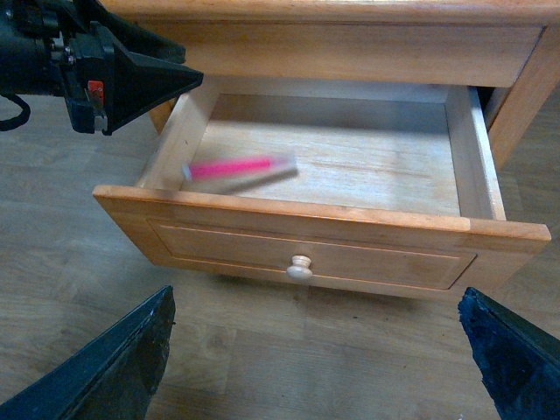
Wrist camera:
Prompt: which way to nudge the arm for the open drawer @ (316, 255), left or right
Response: right

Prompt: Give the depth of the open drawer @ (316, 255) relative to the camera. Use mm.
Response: 319 millimeters

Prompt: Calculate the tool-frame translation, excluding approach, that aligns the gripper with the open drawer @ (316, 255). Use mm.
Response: 24 millimeters right, 122 millimeters down

